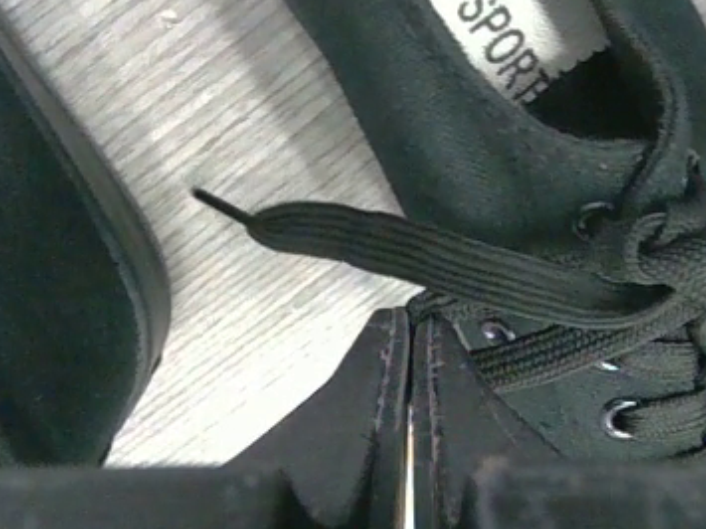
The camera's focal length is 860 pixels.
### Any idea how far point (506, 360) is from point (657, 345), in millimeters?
Approx. 29 millimeters.

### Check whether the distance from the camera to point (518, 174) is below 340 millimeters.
Yes.

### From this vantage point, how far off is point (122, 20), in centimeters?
Approx. 18.6 centimeters.

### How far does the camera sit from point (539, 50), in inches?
Approx. 6.9 inches.

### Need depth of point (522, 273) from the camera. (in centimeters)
Approx. 13.8 centimeters.

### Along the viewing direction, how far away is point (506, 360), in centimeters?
Approx. 15.8 centimeters.

